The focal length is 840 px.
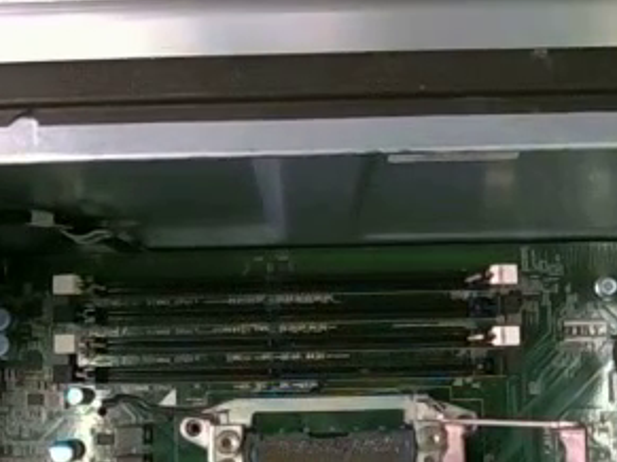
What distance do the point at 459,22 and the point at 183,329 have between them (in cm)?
15.9

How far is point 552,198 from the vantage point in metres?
0.24

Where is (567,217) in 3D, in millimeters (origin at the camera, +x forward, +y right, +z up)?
(264, 81, 4)

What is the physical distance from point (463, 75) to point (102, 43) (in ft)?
0.71

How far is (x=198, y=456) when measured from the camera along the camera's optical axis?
28.6 cm

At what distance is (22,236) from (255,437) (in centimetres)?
10.3

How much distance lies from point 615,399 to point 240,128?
197 mm

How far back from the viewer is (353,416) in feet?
0.94

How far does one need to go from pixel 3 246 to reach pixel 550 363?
194 millimetres

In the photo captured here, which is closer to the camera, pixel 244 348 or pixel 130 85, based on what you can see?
pixel 130 85

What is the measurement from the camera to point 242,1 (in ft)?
1.10

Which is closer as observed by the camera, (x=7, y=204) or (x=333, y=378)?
(x=7, y=204)

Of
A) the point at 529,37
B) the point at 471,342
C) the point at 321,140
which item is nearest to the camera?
the point at 321,140

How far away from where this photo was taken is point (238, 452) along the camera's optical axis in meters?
0.28

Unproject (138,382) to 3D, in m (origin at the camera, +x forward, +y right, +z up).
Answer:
(0.291, -0.060, -0.054)

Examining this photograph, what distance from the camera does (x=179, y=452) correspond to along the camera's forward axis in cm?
28.7

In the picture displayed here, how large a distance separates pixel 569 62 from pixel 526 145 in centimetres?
1.7

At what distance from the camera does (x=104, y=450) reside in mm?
287

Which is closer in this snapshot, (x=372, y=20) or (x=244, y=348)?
(x=244, y=348)

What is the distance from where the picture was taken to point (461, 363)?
289 mm

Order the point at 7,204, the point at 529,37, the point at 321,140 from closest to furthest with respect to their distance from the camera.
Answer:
the point at 321,140 → the point at 7,204 → the point at 529,37

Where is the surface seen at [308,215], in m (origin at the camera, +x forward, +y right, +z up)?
(0.250, 0.000, 0.004)

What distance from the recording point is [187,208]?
246mm
